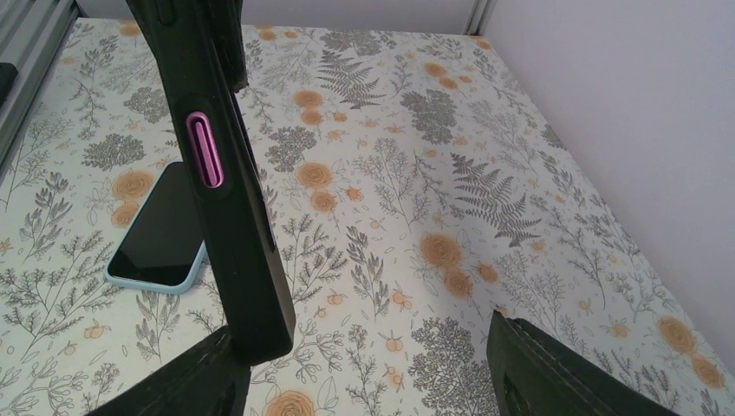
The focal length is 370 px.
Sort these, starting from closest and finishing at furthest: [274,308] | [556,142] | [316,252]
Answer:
[274,308]
[316,252]
[556,142]

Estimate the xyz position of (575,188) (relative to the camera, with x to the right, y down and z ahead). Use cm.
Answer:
(28.5, -3.1, 51.0)

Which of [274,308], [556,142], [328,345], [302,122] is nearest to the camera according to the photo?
[274,308]

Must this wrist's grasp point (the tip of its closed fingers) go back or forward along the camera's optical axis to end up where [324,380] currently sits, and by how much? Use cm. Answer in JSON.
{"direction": "forward", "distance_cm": 21.7}

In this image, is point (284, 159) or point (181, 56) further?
point (284, 159)

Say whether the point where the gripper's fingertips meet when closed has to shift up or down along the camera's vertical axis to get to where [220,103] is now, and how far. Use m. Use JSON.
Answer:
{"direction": "up", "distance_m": 0.060}

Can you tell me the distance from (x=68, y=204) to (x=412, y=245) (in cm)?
35.6

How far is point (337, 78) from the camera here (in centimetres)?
57.5

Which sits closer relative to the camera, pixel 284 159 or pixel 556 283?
pixel 556 283

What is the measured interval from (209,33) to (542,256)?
1.382 ft

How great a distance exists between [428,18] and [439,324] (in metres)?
0.631

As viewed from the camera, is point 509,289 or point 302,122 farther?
point 302,122

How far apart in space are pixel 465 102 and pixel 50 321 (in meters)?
0.569

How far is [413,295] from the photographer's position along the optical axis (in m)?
0.374

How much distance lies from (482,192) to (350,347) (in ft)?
0.851

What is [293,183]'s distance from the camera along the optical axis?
43.6 cm

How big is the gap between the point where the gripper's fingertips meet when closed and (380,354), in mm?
255

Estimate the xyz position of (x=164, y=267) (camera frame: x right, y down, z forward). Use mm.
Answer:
(-188, 51, 339)

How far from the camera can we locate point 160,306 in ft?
1.076

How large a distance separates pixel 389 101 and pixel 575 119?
0.282m

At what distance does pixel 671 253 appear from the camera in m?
0.434

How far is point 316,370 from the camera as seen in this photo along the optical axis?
1.037 ft

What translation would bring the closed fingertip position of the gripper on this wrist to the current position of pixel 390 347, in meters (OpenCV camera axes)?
(0.017, 0.090, 0.243)

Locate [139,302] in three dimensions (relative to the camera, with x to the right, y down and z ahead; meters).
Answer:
(-0.204, 0.080, 0.327)

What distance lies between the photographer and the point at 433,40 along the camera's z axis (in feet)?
2.289

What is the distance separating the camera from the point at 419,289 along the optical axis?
37.8 cm

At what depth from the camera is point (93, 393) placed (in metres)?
0.281
